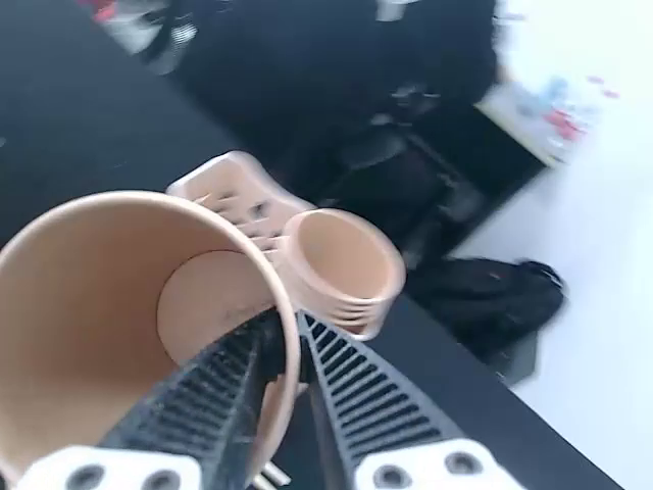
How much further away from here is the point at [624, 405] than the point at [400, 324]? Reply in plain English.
Depth-wise, the point at [624, 405] exceeds the point at [400, 324] by 379 millimetres.
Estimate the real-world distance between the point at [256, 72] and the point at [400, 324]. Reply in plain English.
The point at [256, 72] and the point at [400, 324] are 524 millimetres apart.
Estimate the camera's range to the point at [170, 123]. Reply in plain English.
The depth of the point at [170, 123] is 522 millimetres.
